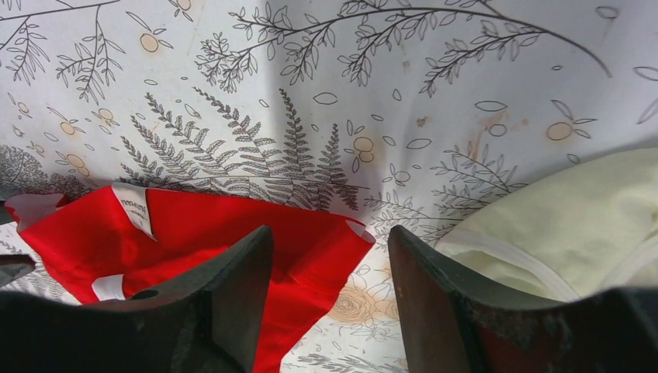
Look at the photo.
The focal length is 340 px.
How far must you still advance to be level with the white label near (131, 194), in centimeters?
4.4 centimeters.
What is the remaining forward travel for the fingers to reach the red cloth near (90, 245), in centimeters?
2.1 centimeters.
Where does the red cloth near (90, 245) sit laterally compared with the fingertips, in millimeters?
Left by 145 millimeters.
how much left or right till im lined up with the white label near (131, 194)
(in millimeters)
Left by 119 millimeters.
